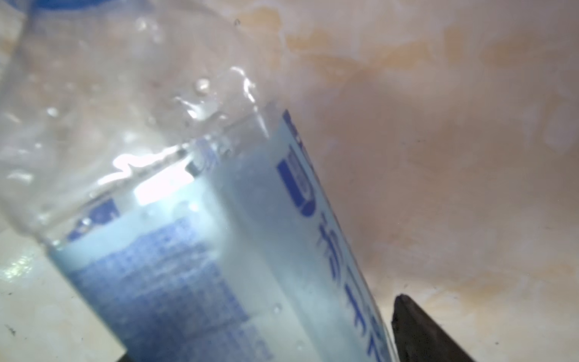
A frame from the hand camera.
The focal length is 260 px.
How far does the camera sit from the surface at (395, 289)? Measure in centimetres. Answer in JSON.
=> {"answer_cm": 11.6}
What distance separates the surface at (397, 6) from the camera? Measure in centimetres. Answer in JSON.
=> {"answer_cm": 7.8}
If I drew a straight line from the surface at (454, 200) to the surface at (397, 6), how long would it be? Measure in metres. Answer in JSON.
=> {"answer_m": 0.070}
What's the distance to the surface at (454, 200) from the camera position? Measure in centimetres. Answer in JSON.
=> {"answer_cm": 10.0}
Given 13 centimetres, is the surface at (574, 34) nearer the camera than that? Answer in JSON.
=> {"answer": true}
